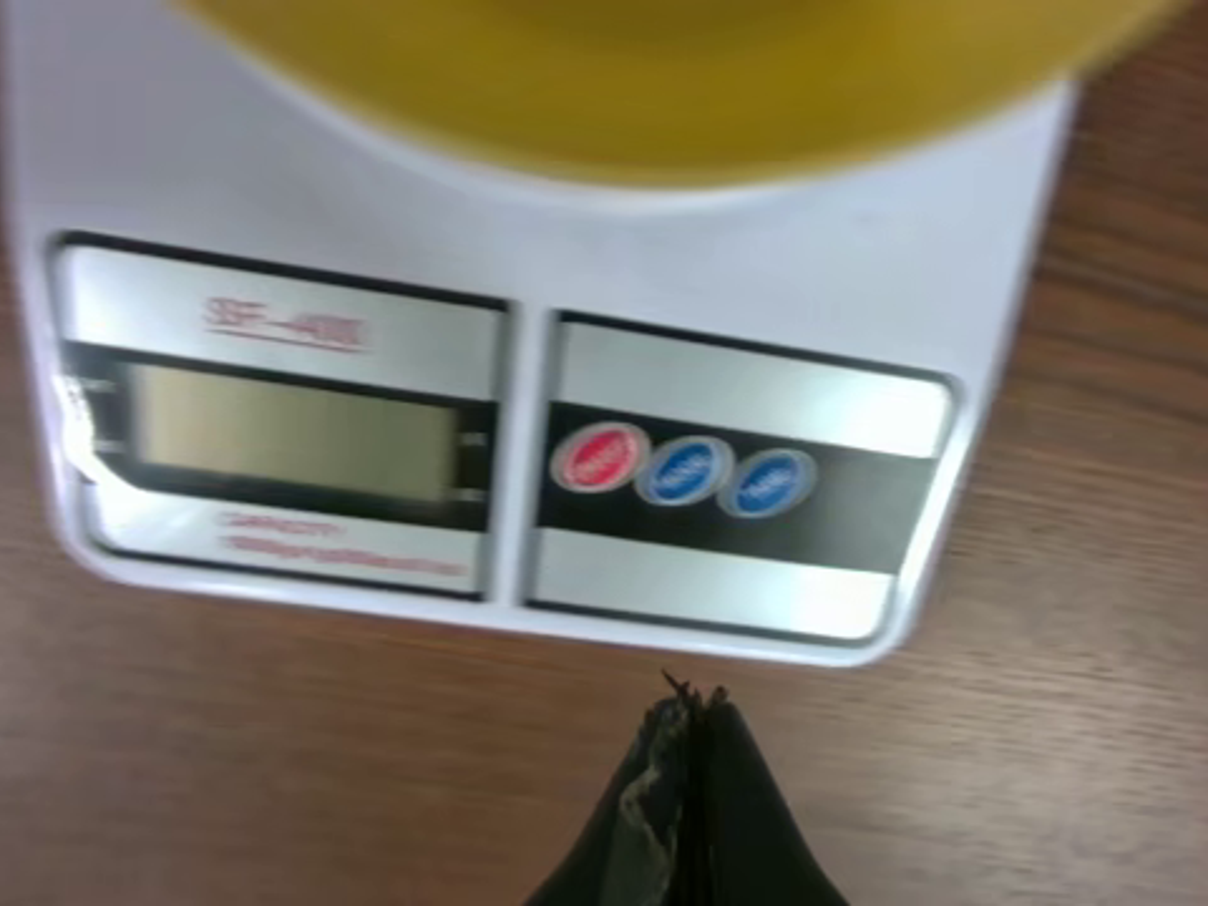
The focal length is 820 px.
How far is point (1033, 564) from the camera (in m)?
0.17
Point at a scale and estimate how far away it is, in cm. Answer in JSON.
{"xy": [444, 391], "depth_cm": 13.1}
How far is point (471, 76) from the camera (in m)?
0.07
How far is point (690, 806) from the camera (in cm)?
6.8
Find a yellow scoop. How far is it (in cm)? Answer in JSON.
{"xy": [663, 74], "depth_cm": 9.0}
